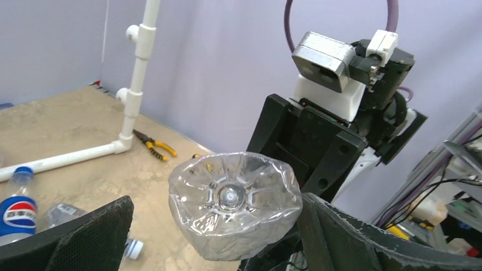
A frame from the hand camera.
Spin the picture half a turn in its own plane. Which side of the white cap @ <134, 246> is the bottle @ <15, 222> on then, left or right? right
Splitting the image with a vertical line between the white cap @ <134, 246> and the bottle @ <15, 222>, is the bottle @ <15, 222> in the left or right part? left
